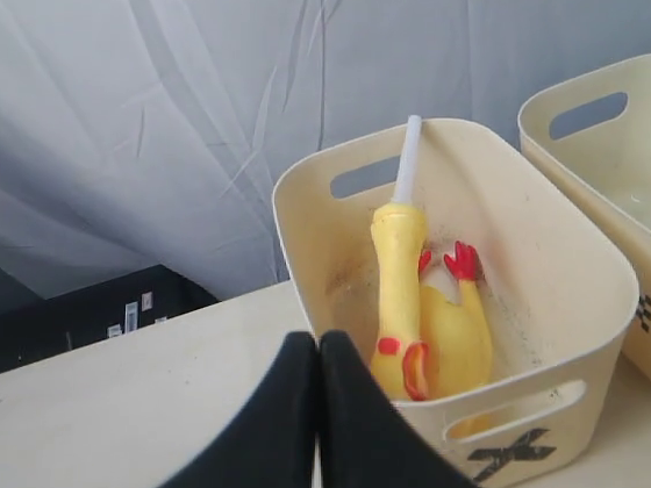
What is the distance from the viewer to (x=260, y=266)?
2.551 ft

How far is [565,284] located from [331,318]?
0.687ft

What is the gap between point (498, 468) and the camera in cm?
35.7

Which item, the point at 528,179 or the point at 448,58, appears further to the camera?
the point at 448,58

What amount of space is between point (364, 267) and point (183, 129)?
0.798 ft

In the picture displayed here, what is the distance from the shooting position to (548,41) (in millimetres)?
620

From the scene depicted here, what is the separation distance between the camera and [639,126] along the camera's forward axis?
511 millimetres

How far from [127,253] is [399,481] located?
852 millimetres

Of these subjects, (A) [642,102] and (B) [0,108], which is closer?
(A) [642,102]

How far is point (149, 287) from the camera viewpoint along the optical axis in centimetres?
91.5

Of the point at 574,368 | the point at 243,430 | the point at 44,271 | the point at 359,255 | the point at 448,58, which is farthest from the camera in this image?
the point at 44,271

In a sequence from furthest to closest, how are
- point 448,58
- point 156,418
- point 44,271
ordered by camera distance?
1. point 44,271
2. point 448,58
3. point 156,418

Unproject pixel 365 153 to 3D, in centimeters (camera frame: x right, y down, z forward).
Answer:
(3.4, -7.6, 47.7)

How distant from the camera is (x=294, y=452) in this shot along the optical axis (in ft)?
0.246

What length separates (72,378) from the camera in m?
0.535

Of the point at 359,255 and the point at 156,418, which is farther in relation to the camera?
the point at 359,255

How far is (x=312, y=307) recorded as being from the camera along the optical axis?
1.260 feet

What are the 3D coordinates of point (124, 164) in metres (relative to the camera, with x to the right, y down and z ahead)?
(-0.222, -0.088, 0.627)

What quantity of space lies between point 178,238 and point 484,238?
393mm

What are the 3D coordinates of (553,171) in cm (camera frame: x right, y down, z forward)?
(16.1, -5.1, 40.7)

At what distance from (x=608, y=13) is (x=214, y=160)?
0.452 metres

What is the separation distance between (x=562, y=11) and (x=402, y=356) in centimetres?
44.2

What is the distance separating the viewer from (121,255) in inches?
34.10
